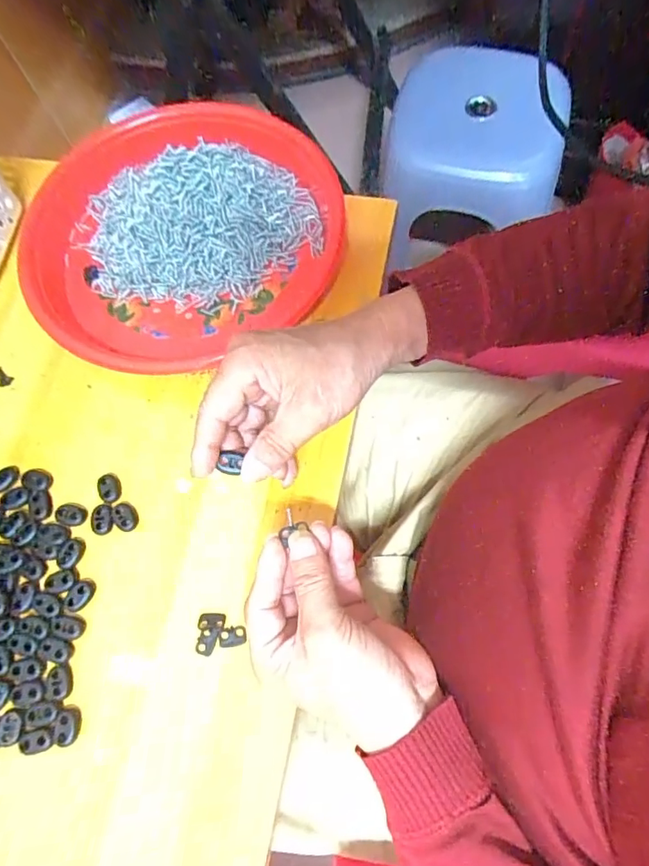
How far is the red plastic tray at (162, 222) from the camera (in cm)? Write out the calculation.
Edge pixels: (18, 237), (346, 237)
Actual size ≈ 26.6 cm
Size in pixels = 346 − 18 = 328 px
Focal length ≈ 480 px
Distance from the camera = focal length × actual size ÷ size in pixels = 480 × 26.6 ÷ 328 = 38.9 cm
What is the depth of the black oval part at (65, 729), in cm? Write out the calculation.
Edge pixels: (74, 707), (59, 747)
Actual size ≈ 2.7 cm
Size in pixels = √((74 − 59)² + (747 − 707)²) = 43 px
Distance from the camera = focal length × actual size ÷ size in pixels = 480 × 2.7 ÷ 43 = 30.1 cm
